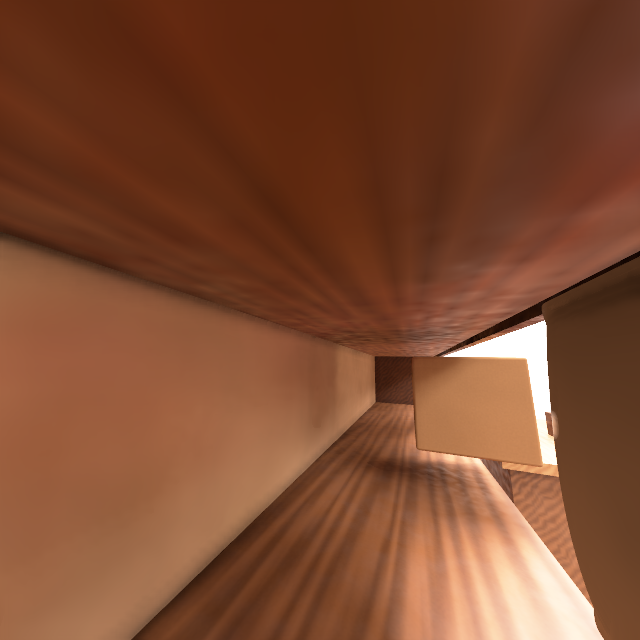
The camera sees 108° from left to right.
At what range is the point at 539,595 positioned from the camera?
0.370 meters

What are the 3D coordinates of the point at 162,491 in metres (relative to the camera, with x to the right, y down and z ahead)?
(-0.236, 0.257, 0.344)

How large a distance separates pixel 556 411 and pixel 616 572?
0.096m

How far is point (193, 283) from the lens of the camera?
1.135 ft

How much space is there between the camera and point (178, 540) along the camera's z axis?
36.3 centimetres

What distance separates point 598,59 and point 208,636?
61.7 cm

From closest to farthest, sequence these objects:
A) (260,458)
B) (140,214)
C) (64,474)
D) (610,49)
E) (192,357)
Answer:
1. (610,49)
2. (140,214)
3. (64,474)
4. (192,357)
5. (260,458)

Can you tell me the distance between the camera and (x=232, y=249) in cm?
24.0

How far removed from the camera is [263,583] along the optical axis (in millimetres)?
379

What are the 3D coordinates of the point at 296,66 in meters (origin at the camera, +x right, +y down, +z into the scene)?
(-0.009, -0.102, 0.092)

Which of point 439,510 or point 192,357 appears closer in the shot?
point 192,357

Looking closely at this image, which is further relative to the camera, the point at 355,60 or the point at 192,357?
the point at 192,357

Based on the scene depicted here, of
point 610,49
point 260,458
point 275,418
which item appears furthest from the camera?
point 275,418

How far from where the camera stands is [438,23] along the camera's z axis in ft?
0.261

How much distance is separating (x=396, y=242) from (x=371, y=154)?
102 mm

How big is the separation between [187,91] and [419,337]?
91.8cm

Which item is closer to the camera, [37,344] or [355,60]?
[355,60]

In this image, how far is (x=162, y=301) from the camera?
358 mm

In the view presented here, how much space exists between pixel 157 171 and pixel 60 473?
1.080 feet

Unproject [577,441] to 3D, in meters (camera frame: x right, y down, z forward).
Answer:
(0.172, 0.081, 0.153)

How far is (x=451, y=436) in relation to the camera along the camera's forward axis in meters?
0.616

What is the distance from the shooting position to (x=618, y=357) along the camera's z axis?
5.01 inches

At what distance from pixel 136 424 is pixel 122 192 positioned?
30.2 centimetres
